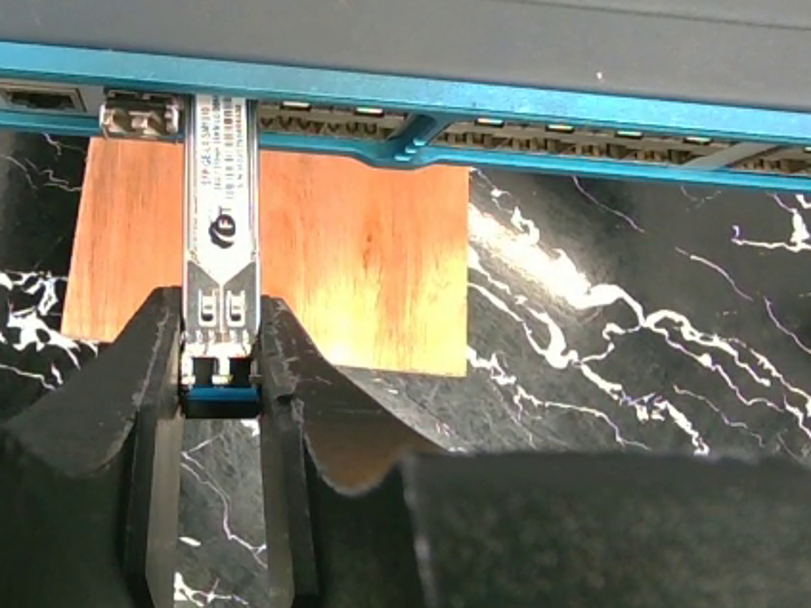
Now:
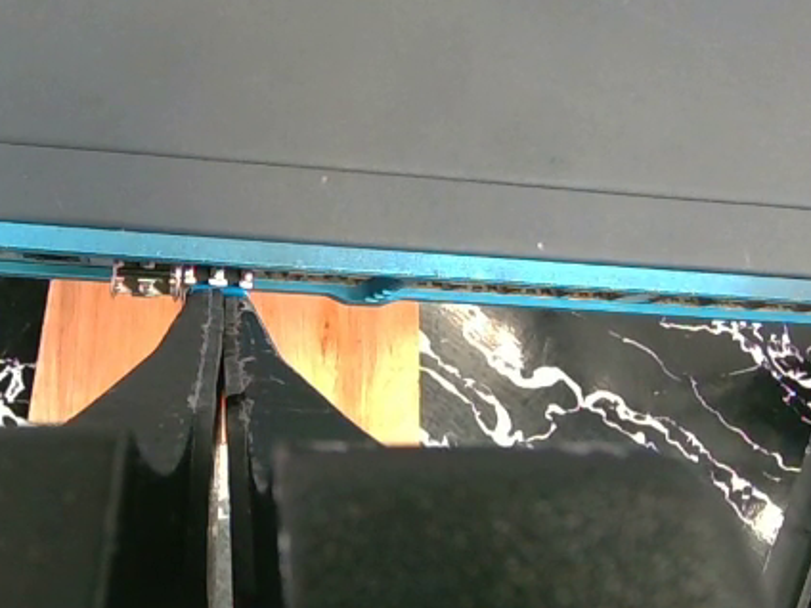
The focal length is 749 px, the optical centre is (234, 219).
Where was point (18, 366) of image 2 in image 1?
[50, 278]
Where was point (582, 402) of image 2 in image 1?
[643, 321]
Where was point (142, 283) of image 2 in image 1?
[135, 118]
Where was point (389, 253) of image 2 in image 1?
[418, 81]
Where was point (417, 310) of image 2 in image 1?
[467, 222]
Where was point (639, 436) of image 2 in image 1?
[705, 358]
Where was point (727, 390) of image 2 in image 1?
[805, 312]
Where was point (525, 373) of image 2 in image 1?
[581, 291]
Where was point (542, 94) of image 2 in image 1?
out of view
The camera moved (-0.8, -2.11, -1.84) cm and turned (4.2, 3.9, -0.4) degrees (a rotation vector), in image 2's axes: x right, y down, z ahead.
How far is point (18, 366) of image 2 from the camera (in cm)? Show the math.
Same point in image 1: (50, 278)
Lens distortion: small
Corrected for the turn = (50, 278) rotated by (-4.2, -3.9, 0.4) degrees = (-8, 334)
Parallax in y = 334 − 366 = -32 px
Pixels from centre = 334 − 219 = 115 px
Depth = (focal length × move down − pixels from centre × move ahead) / parallax = (749 × (-2.11) − 115 × (-1.84)) / (-32) = (-1580.39 − (-211.6)) / (-32) = -1368.79 / (-32) = 42.8 cm
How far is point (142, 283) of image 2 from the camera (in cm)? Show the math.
Same point in image 1: (135, 118)
Lens distortion: small
Corrected for the turn = (135, 118) rotated by (-4.2, -3.9, 0.4) degrees = (84, 172)
Parallax in y = 172 − 283 = -111 px
Pixels from centre = 172 − 219 = -47 px
Depth = (focal length × move down − pixels from centre × move ahead) / parallax = (749 × (-2.11) − (-47) × (-1.84)) / (-111) = (-1580.39 − 86.48) / (-111) = -1666.87 / (-111) = 15.0 cm
